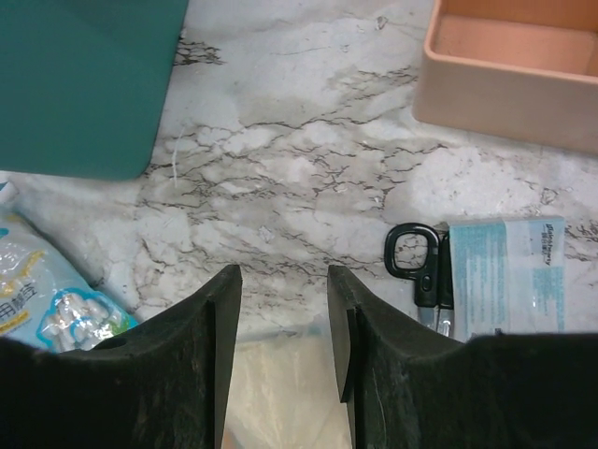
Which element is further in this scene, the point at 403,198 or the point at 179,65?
the point at 179,65

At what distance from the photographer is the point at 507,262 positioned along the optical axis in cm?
19.4

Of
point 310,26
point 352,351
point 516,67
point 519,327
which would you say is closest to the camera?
point 352,351

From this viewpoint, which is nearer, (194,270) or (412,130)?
(412,130)

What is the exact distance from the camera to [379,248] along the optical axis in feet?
0.719

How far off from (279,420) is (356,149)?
165 mm

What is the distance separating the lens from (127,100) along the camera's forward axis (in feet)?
0.709

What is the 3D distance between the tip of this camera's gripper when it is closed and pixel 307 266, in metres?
0.082

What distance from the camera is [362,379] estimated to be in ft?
0.264

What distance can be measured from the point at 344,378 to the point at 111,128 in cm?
19.1

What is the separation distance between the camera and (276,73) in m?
0.232

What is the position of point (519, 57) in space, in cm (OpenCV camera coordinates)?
(11.9, -9.1, 19.7)

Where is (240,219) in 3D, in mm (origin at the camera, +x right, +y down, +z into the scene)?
(-39, -4, 240)

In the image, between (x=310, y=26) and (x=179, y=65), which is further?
(x=179, y=65)

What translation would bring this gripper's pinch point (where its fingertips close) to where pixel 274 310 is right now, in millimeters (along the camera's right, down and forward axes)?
(-10, 35, 87)

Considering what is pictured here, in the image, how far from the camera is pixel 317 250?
0.228 metres

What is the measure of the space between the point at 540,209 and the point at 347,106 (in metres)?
0.123

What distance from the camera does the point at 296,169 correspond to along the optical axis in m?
0.230

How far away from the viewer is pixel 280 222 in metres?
0.234

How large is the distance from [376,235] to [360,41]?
0.116 m

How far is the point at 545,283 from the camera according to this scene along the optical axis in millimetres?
193

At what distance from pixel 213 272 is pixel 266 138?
9.5 centimetres

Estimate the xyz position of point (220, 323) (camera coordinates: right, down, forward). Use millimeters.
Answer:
(-23, 27, 104)

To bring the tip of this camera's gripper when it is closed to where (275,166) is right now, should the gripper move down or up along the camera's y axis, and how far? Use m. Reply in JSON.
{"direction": "up", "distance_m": 0.056}

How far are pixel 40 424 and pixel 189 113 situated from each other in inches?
9.31

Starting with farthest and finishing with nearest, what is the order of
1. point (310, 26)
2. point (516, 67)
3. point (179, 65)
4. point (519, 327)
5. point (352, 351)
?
point (179, 65) → point (310, 26) → point (519, 327) → point (516, 67) → point (352, 351)

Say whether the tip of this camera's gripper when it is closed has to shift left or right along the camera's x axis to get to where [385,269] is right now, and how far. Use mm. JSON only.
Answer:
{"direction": "right", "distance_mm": 57}
